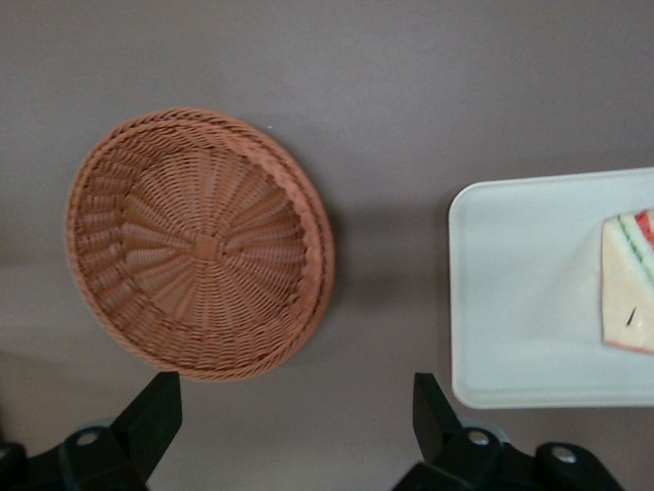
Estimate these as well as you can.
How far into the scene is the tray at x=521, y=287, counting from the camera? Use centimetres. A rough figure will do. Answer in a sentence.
Looking through the camera, the tray at x=521, y=287 is about 43 centimetres away.
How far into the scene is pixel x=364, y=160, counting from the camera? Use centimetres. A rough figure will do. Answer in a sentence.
Looking through the camera, pixel x=364, y=160 is about 42 centimetres away.
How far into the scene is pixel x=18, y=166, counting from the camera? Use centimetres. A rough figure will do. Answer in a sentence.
Looking through the camera, pixel x=18, y=166 is about 47 centimetres away.
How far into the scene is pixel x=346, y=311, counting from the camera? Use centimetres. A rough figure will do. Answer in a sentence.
Looking through the camera, pixel x=346, y=311 is about 47 centimetres away.
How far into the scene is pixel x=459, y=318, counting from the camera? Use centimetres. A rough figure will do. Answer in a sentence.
Looking through the camera, pixel x=459, y=318 is about 45 centimetres away.
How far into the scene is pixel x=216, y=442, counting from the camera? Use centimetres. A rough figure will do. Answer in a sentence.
Looking through the camera, pixel x=216, y=442 is about 54 centimetres away.
